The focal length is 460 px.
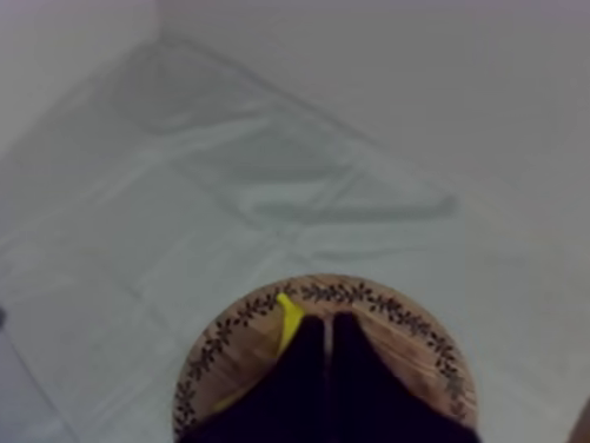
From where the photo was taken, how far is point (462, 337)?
0.460 meters

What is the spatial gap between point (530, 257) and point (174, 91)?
56.6 centimetres

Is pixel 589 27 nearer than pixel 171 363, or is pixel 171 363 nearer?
pixel 589 27

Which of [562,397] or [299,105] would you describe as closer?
[562,397]

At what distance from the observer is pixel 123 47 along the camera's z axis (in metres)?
0.749

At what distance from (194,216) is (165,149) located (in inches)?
4.99

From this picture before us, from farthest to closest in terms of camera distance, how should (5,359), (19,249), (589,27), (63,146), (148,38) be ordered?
(148,38), (63,146), (19,249), (5,359), (589,27)

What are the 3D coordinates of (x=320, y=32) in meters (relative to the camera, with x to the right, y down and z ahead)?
(0.029, -0.244, 0.557)

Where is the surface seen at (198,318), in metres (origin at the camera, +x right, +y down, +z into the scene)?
(-0.108, 0.107, 0.494)

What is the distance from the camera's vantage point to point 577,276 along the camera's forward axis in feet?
1.583

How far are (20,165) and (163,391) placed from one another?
1.447 ft

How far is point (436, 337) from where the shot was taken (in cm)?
45.2

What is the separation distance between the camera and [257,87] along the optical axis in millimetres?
672

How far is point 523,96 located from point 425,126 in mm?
140

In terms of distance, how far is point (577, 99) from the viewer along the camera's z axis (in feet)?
1.255

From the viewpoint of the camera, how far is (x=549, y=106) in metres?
0.411

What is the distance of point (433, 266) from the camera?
0.506m

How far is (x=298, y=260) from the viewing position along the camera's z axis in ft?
1.712

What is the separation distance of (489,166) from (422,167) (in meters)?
0.092

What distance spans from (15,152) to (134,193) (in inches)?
10.53

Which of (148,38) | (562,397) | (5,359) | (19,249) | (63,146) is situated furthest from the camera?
(148,38)

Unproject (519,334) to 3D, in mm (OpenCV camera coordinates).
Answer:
(248, 126, 455)

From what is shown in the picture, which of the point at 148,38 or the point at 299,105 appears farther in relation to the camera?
the point at 148,38
